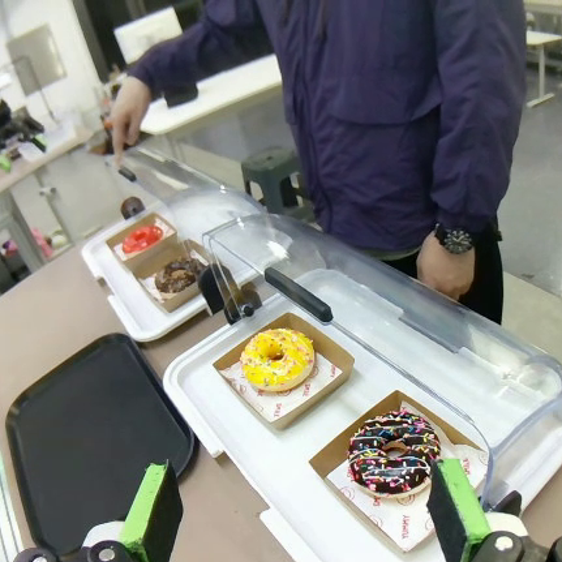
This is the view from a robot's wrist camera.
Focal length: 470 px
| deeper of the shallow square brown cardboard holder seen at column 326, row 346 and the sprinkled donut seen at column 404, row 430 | The shallow square brown cardboard holder. |
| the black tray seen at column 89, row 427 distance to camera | 23.9 in. |
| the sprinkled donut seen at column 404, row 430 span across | 3.6 in. |
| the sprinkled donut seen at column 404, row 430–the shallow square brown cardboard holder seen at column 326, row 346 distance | 7.0 in. |
